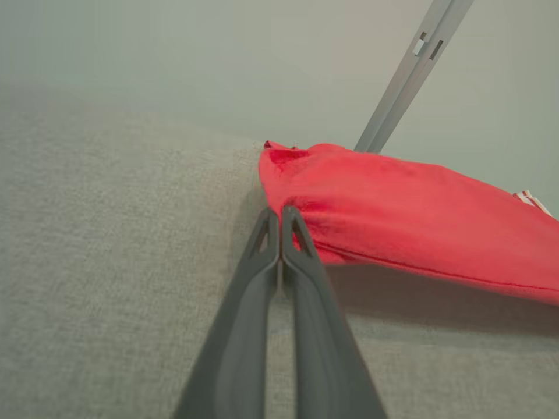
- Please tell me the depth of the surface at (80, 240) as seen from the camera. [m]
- 0.150 meters
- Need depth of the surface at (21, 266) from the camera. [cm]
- 13.1 centimeters
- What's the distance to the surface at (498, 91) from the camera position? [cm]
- 55.7 centimeters
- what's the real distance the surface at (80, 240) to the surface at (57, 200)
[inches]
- 1.4 inches
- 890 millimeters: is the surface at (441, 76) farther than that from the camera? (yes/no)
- no
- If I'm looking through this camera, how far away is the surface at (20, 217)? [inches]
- 5.9 inches
